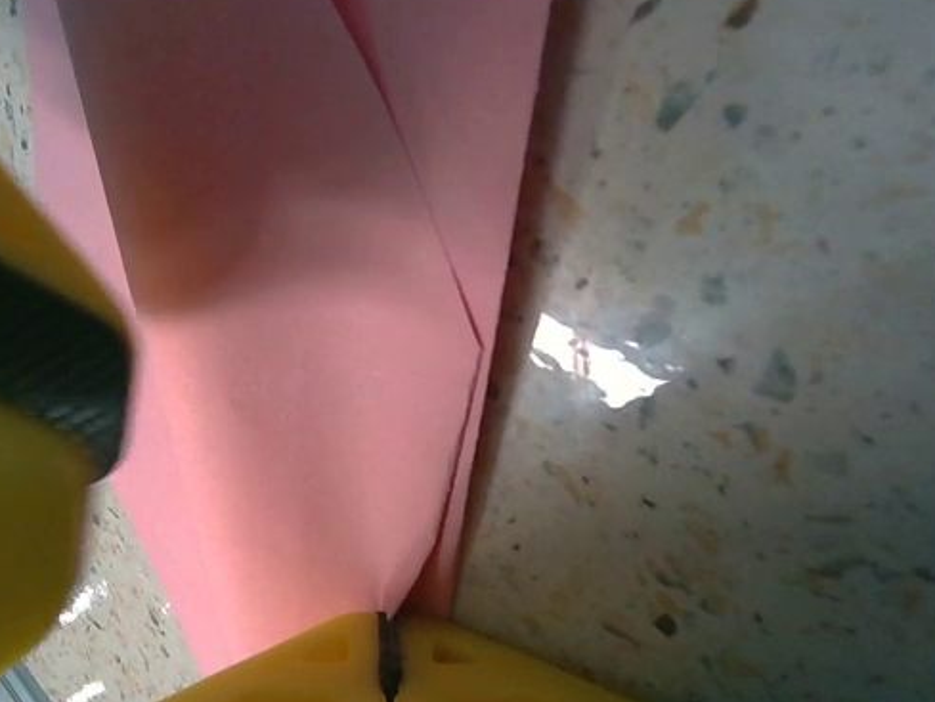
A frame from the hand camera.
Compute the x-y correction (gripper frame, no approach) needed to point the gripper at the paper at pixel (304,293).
1.0 cm to the left / 4.4 cm up
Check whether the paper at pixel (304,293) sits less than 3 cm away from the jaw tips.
No
